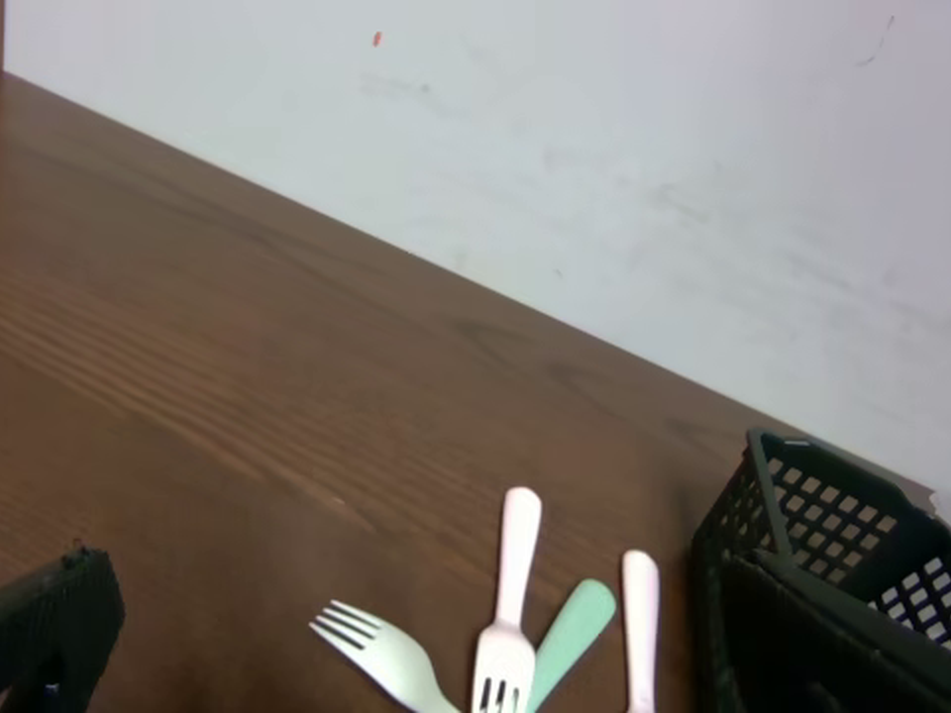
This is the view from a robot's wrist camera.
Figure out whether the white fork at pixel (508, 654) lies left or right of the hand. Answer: right
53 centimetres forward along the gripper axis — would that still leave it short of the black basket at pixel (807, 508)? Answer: no
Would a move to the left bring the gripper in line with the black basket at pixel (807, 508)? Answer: no
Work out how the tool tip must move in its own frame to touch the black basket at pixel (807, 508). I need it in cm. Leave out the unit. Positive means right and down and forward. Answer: +23.3, +17.5, +23.1
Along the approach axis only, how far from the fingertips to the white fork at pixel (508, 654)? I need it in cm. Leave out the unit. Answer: 13.8
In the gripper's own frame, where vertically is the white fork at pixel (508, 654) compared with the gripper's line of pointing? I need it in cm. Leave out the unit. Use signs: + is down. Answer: +18.5
